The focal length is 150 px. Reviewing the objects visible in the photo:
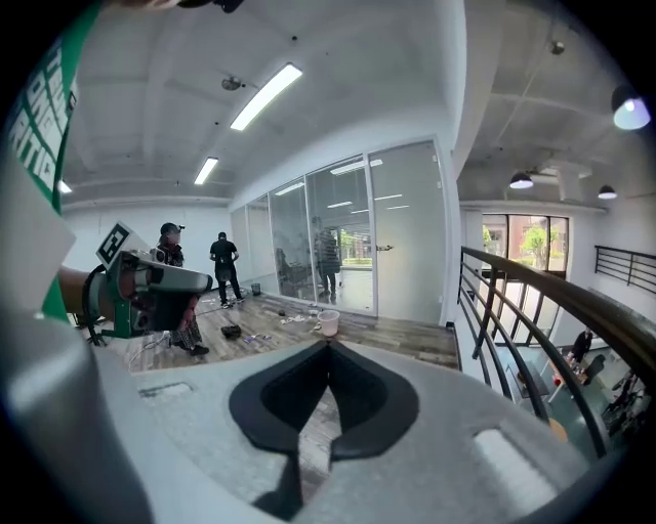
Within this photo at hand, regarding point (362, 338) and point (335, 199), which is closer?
point (362, 338)

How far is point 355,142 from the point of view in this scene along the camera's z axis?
6.084 ft

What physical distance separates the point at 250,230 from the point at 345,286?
284.7cm

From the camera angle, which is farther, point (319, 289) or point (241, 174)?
point (241, 174)

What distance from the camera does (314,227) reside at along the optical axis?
251.2cm

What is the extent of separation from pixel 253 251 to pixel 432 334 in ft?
12.986

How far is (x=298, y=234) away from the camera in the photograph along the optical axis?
2721 millimetres

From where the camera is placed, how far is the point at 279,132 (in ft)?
8.265

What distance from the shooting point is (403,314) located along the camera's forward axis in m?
1.940

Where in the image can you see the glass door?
(405, 236)

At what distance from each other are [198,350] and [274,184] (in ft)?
10.080

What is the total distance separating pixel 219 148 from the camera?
8.509 feet

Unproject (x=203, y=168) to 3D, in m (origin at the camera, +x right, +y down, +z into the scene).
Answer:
(-2.397, -1.773, 2.150)

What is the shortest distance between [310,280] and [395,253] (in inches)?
61.02

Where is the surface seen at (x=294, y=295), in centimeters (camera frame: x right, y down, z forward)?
(-73.7, 67.1, 305.8)

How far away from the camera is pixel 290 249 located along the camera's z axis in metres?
2.897

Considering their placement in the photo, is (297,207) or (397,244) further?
(297,207)

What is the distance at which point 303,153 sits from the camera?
2.343 metres
